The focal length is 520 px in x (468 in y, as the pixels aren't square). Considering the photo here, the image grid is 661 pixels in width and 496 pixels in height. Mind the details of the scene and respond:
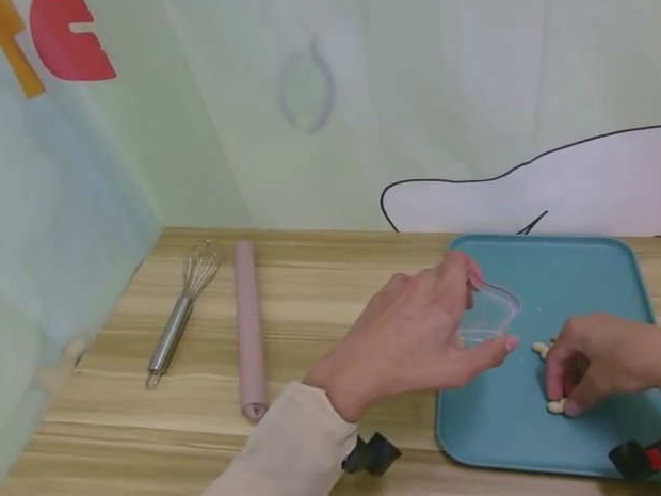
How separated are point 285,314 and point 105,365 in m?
0.199

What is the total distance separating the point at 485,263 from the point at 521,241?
2.26 inches

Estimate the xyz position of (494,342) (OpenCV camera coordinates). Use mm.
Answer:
(127, 81, 396)

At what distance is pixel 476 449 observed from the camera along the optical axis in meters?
0.467

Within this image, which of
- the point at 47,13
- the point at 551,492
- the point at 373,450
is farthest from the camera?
the point at 47,13

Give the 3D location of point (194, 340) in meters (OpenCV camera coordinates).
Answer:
(-0.154, 0.117, 0.622)

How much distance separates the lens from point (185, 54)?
1.758ft

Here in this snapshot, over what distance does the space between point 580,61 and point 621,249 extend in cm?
25.2

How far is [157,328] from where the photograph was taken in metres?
0.640

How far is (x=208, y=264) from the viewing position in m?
0.678

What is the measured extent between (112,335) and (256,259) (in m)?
0.189

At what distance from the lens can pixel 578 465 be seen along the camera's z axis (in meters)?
0.449

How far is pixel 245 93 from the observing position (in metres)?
0.560

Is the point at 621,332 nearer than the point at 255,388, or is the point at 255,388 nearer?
the point at 621,332

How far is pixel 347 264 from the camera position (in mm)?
653

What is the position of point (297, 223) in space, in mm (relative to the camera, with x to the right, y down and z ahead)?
(-44, -37, 713)

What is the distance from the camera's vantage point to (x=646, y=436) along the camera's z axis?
1.500 feet

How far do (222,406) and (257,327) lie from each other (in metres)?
0.096

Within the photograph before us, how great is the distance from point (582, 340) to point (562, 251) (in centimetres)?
18.6

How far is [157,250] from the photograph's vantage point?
2.378 ft

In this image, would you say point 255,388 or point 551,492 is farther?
point 255,388

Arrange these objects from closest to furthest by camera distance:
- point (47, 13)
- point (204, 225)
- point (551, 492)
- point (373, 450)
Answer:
point (373, 450) < point (551, 492) < point (47, 13) < point (204, 225)
